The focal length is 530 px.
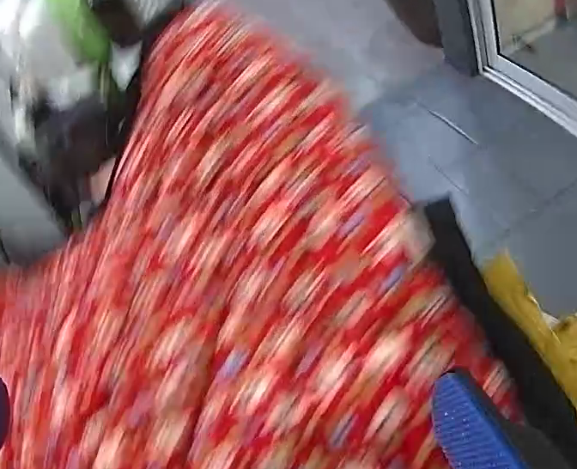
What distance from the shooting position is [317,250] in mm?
167

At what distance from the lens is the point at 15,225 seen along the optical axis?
1.34m

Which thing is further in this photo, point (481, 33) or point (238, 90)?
point (481, 33)

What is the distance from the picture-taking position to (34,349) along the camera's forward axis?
0.616 feet

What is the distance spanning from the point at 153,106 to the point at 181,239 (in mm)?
64

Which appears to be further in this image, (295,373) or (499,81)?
(499,81)

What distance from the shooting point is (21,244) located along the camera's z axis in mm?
1376

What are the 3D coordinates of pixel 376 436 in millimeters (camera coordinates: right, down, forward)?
(26, 56, 138)

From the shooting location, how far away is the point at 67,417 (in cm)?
16.2

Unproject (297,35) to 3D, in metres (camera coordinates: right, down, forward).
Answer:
(0.061, -0.969, 2.461)

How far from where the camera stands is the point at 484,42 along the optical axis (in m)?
1.69

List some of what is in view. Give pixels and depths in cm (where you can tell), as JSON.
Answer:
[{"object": "yellow garment", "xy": [557, 343]}, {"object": "heaped red floral garment", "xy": [222, 394], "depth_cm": 15.8}]

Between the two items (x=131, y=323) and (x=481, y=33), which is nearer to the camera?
(x=131, y=323)

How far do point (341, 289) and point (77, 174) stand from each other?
748 mm

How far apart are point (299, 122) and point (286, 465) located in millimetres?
114

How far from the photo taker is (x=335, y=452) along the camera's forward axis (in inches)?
5.48

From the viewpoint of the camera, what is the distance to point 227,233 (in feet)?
0.61

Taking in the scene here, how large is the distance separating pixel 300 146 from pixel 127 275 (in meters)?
0.08
